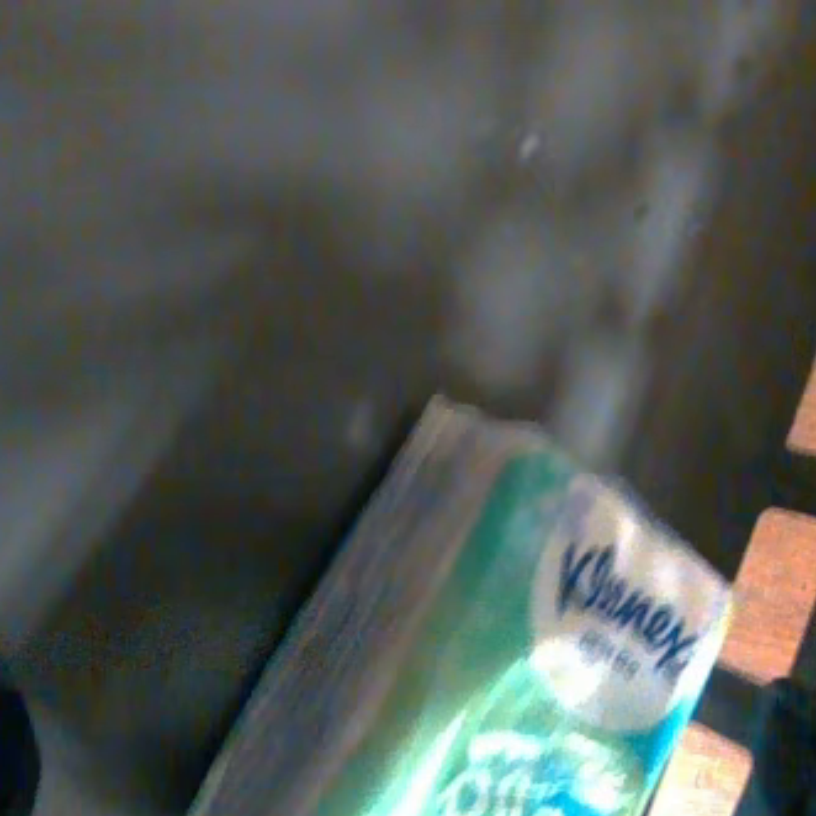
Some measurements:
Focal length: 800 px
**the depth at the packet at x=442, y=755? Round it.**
9 centimetres

